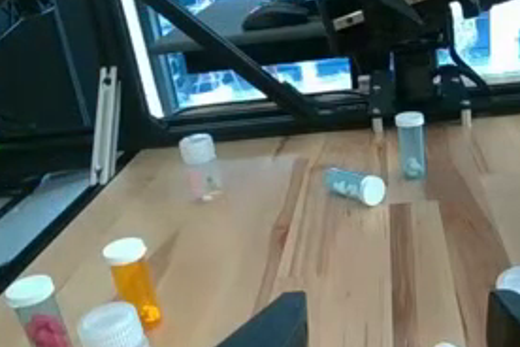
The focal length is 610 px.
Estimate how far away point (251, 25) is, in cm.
110.9
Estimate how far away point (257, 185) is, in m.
0.632
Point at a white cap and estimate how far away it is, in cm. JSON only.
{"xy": [32, 287], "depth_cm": 36.9}
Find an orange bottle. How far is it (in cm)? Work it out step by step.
Position in the image: (125, 255)
Edges: (119, 239), (155, 326)
Apparent size = sqrt((155 - 119)^2 + (326 - 239)^2) = 94 px
Actual size ≈ 6.6 cm
Distance from the camera = focal length * actual size / apparent size = 610 * 6.6 / 94 = 42.8 cm
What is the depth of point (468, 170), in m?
0.608
